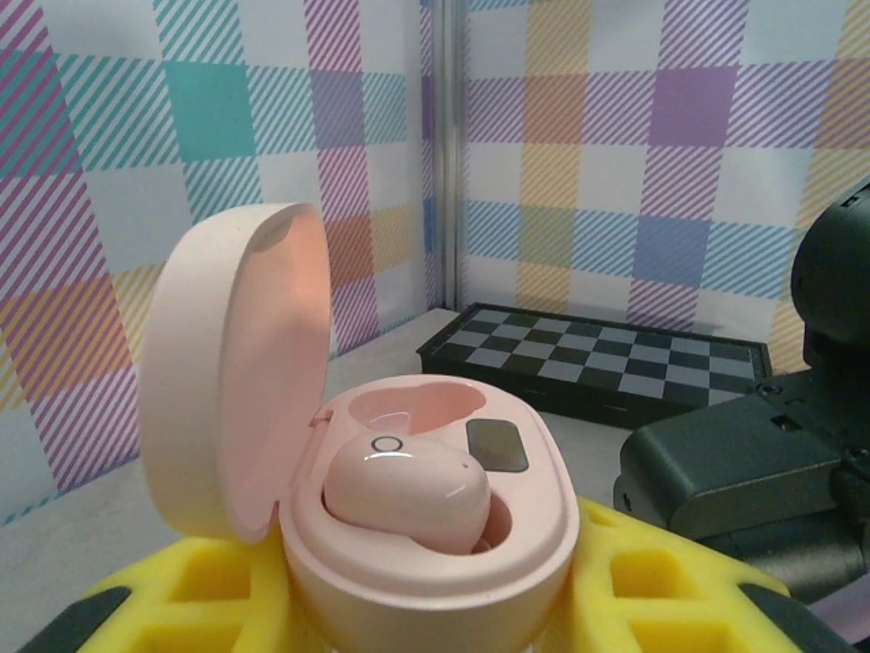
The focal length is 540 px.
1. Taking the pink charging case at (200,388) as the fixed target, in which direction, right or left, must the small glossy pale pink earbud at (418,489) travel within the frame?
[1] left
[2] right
[1] left
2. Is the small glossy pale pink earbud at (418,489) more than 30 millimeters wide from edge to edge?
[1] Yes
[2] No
[2] No
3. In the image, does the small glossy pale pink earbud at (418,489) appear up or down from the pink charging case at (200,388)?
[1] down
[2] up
[1] down
